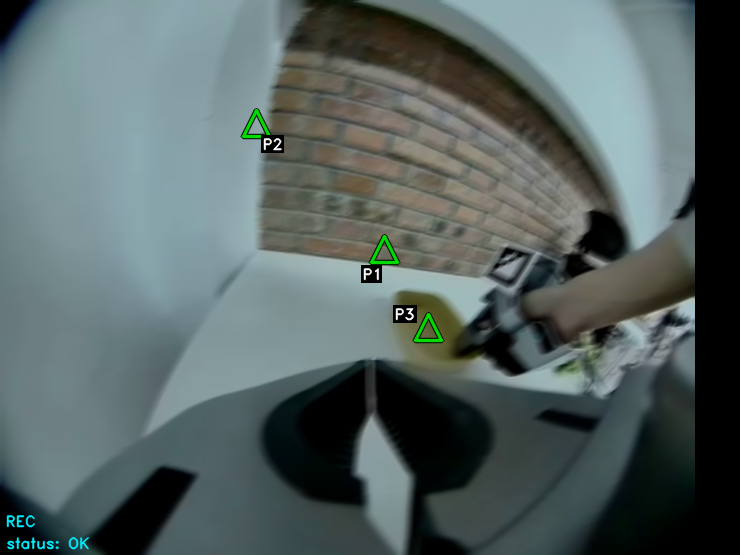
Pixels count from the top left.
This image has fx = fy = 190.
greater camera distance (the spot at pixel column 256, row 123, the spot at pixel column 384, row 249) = The spot at pixel column 384, row 249.
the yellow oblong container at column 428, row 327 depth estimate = 12.8 inches.
